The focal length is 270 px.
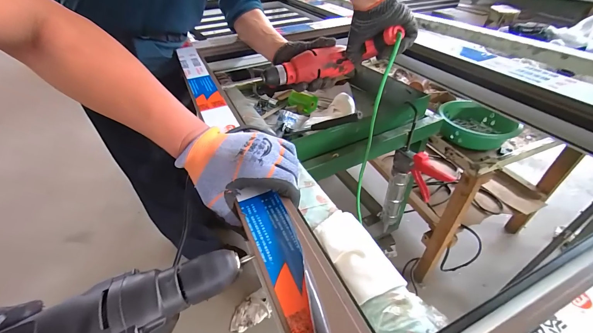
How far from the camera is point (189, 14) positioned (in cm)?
67.1

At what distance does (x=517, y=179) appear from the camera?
116.6cm

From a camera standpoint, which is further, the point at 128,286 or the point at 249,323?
the point at 249,323

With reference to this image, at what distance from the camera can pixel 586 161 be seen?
1.59m

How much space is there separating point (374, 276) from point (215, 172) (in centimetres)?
19.7

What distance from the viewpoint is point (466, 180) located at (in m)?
0.78

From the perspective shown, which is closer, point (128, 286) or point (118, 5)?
point (128, 286)

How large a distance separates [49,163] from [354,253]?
269.4 cm

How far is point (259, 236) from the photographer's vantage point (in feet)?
0.85

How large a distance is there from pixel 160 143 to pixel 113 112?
0.07 m

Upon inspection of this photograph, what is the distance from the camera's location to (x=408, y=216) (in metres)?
1.37

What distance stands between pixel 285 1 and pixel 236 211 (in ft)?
4.60

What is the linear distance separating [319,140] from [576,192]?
176.6 cm

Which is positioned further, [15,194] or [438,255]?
[15,194]

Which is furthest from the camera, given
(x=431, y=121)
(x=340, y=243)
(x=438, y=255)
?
(x=438, y=255)

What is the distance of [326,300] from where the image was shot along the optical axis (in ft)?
0.69

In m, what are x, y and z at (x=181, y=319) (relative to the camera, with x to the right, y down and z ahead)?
(-0.433, 0.575, 1.023)

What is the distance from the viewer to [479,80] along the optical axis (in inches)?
22.81

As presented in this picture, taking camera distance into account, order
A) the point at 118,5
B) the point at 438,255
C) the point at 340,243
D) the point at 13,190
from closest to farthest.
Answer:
the point at 340,243
the point at 118,5
the point at 438,255
the point at 13,190

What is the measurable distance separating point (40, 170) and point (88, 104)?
8.113ft

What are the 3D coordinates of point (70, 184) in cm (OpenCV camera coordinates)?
(-177.2, 13.8, 213.7)

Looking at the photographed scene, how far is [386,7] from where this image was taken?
455 millimetres

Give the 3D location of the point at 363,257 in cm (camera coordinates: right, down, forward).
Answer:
(7.3, 9.9, 29.5)
